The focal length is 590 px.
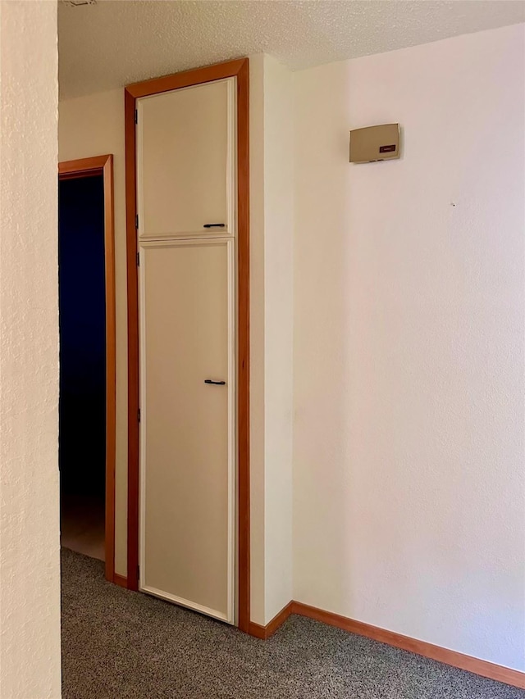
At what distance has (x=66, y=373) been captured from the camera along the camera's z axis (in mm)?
4160

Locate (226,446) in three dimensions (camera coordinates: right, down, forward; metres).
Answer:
(-0.15, 0.41, 2.47)

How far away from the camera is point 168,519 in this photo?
266 centimetres

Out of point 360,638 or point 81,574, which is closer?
point 360,638

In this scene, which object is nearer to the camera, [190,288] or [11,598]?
[11,598]

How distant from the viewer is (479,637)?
7.18 feet

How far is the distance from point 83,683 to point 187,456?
927 millimetres

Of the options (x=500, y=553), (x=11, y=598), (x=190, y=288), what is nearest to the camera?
(x=11, y=598)

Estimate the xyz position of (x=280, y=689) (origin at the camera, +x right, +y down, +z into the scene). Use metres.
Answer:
(0.07, 1.21, 2.10)

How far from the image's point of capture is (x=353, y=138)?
7.53 feet

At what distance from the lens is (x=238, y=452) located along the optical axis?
2.45m

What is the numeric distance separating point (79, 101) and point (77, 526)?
2395 mm

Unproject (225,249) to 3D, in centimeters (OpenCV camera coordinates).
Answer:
(-15, -41, 241)

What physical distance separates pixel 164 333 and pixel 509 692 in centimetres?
192

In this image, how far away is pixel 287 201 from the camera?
2.45 meters

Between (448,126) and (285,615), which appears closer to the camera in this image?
(448,126)

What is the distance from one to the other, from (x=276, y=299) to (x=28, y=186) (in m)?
1.68

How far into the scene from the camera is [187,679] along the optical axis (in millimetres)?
2148

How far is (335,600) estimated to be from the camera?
2.50m

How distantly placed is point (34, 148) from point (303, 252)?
1.76 metres

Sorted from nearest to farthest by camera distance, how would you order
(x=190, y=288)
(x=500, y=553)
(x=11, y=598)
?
(x=11, y=598)
(x=500, y=553)
(x=190, y=288)

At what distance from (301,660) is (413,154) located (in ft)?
6.49

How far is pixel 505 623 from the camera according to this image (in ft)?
7.03
